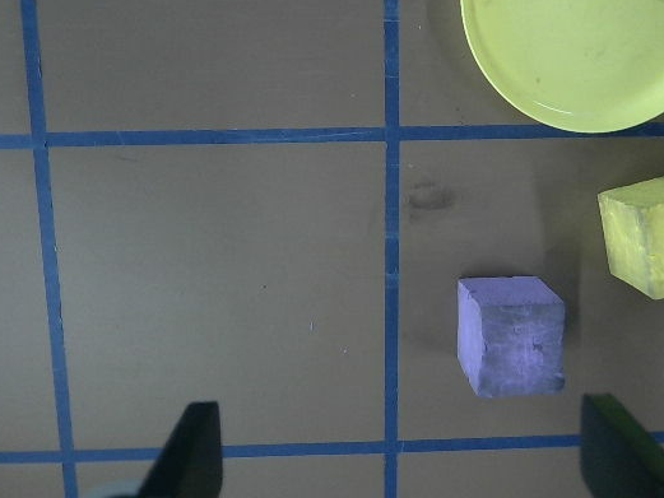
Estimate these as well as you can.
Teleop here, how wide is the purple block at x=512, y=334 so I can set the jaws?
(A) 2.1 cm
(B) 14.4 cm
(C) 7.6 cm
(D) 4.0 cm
(C) 7.6 cm
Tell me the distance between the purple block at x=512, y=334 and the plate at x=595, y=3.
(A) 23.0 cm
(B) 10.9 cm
(A) 23.0 cm
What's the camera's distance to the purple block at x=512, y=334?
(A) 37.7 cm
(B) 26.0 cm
(A) 37.7 cm
